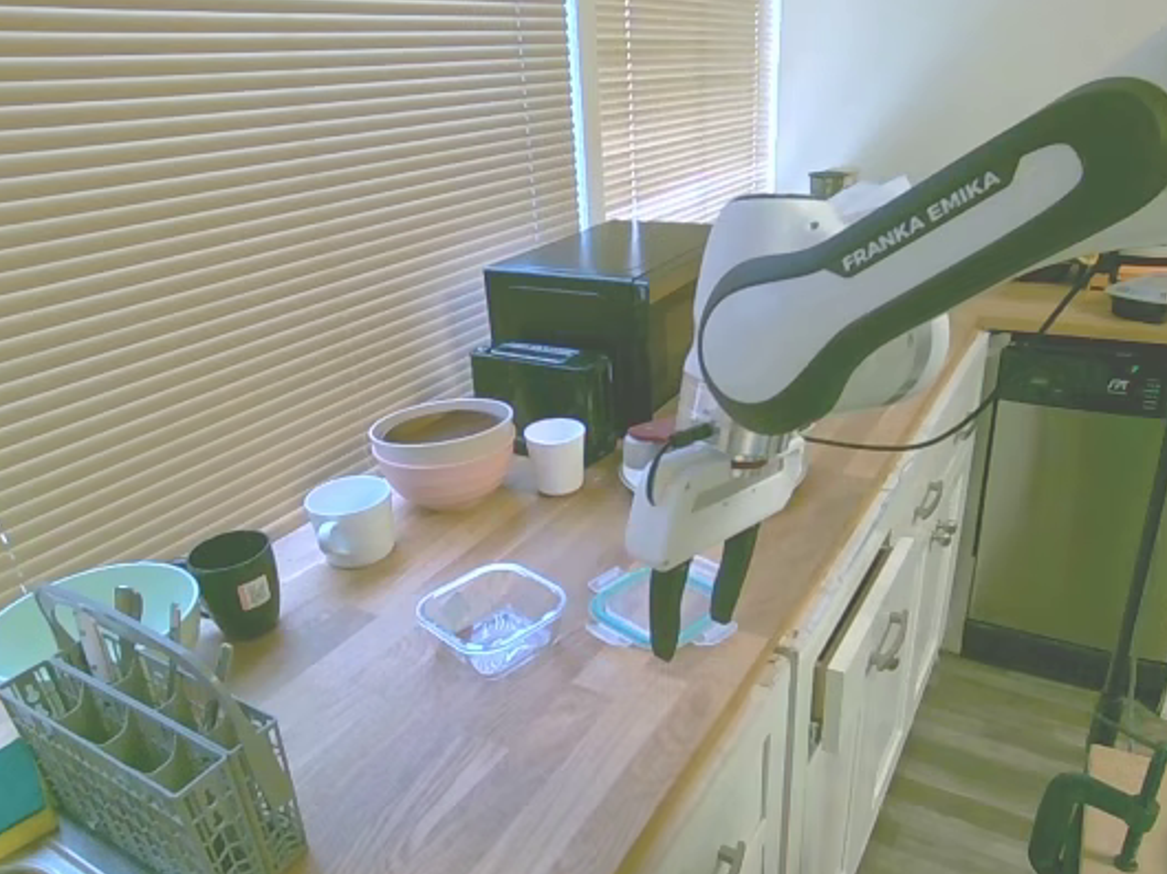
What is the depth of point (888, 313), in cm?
44.0
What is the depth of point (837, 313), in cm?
45.6
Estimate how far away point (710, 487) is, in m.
0.637
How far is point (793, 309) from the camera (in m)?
0.468
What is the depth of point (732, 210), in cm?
59.2
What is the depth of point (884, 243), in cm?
43.6
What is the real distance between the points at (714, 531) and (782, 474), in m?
0.102
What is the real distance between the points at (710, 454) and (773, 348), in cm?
15.7
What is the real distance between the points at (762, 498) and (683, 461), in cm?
13.2
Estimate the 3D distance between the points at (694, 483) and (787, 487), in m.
0.159
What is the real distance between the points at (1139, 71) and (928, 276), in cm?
11.8
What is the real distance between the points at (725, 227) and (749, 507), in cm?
22.1
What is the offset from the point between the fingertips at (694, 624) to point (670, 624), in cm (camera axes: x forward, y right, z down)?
-5.1, -2.5, -0.8
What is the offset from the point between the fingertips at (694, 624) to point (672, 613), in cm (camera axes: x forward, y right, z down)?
-5.7, -2.4, -1.7
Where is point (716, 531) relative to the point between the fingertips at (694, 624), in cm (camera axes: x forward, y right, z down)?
-6.9, 0.9, -8.1
